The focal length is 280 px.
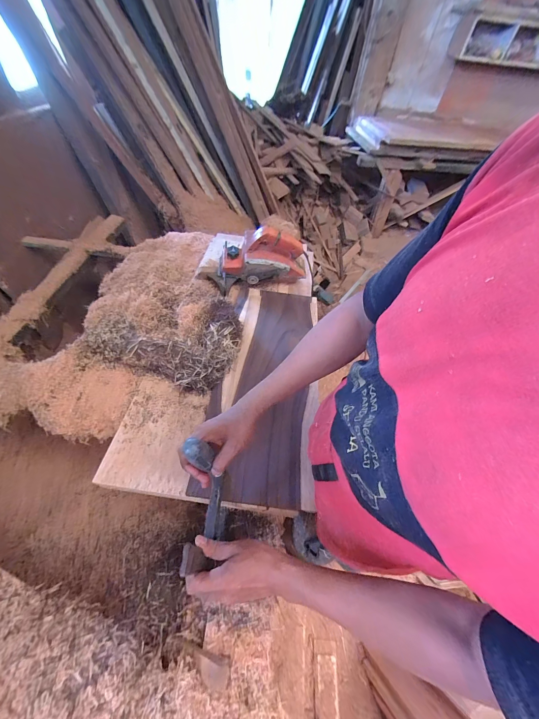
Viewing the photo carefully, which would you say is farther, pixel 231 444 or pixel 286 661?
pixel 286 661

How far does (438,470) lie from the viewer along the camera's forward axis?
0.20 metres

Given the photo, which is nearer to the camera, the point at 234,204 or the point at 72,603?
the point at 72,603

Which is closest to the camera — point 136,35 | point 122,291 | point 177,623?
point 177,623

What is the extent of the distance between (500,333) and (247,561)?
41.1 centimetres

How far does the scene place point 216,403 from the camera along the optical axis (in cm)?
67.9

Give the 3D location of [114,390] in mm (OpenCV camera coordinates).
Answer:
(-389, 77, 691)

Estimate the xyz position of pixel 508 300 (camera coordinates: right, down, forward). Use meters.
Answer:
(0.149, -0.037, 0.172)

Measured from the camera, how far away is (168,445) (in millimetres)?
607

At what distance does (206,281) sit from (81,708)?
97.9 centimetres

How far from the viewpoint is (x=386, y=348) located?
0.903ft

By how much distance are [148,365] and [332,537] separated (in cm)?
55.0

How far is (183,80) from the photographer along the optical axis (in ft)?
5.70

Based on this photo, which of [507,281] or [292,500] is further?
[292,500]

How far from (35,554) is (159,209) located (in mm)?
1961

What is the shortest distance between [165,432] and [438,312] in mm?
587

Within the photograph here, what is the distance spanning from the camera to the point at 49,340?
1.45m

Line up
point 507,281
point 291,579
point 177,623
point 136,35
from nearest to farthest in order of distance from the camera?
point 507,281
point 291,579
point 177,623
point 136,35

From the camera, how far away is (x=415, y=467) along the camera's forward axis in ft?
0.73

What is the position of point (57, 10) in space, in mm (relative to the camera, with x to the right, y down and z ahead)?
(-989, -1626, 1286)

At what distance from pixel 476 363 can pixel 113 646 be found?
0.70m

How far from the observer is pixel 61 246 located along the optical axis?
125.4cm

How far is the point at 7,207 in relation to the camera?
1347mm
